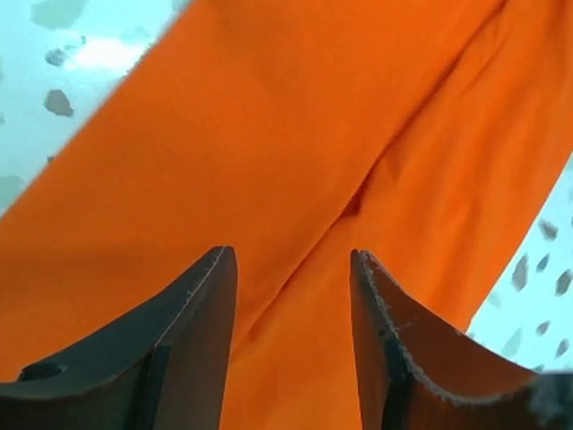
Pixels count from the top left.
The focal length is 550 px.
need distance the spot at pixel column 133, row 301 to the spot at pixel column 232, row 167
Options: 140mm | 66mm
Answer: 66mm
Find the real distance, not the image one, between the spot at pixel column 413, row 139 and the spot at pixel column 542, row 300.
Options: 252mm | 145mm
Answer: 145mm
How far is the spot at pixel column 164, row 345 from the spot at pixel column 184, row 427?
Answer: 17mm
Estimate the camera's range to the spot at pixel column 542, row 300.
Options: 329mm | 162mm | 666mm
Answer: 329mm
